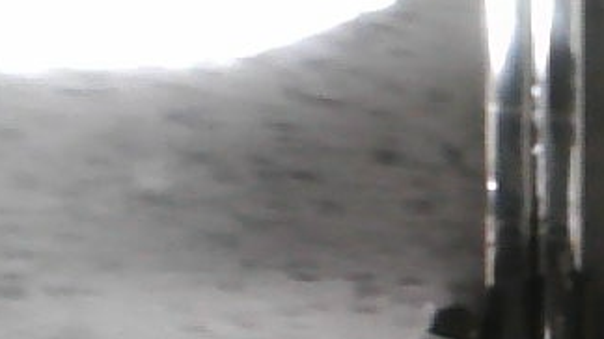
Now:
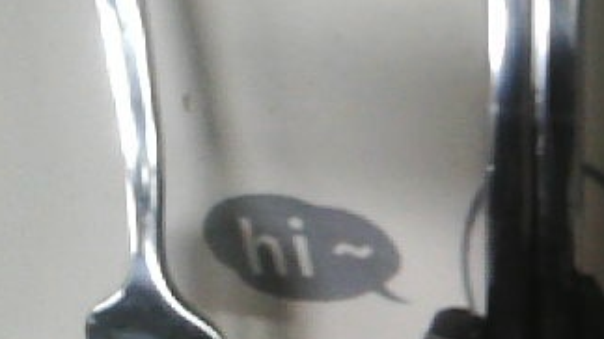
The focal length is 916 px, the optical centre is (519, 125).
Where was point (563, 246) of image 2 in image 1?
moved
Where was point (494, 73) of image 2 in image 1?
moved
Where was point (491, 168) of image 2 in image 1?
moved
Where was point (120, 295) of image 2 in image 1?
out of view
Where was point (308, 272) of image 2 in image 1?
out of view
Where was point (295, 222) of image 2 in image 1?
out of view
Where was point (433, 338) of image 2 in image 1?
on the gripper
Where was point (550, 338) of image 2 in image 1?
moved
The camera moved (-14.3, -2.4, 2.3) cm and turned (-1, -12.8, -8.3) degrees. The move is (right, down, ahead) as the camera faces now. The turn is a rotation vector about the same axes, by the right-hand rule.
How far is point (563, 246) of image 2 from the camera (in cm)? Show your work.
Same point in image 1: it moved, so can't triangulate
Estimated depth ≈ 11.8 cm
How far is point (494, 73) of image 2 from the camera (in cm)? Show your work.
Same point in image 1: it moved, so can't triangulate
Estimated depth ≈ 11.3 cm
